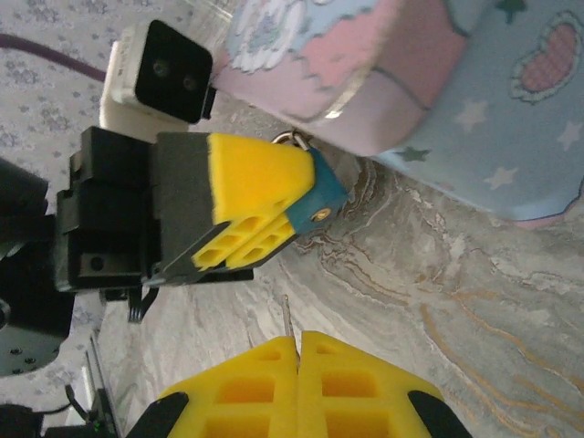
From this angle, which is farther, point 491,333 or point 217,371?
point 491,333

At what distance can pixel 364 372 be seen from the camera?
0.071 meters

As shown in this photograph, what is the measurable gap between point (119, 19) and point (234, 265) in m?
0.730

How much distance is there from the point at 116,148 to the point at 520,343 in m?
0.159

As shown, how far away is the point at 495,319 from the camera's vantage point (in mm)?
119

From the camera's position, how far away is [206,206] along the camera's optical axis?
0.117 metres

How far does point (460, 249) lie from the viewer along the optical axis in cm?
13.6

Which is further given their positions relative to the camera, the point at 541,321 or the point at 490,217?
the point at 490,217

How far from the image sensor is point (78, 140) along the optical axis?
2.149 ft

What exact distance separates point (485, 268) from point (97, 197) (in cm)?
14.5

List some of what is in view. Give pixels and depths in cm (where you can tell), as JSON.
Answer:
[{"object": "key", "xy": [286, 318]}, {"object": "padlock", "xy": [320, 193], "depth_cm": 12.4}]

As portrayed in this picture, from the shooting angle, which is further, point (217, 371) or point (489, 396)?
point (489, 396)

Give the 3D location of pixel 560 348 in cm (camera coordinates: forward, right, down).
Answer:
(10.3, 7.8, 3.8)

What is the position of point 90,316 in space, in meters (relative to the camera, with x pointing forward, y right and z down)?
(0.665, -0.382, 0.184)

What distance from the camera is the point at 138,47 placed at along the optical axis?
147 mm

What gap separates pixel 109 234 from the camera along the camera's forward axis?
0.440 ft

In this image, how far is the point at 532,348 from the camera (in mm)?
108

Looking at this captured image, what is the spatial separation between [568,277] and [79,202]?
0.534ft
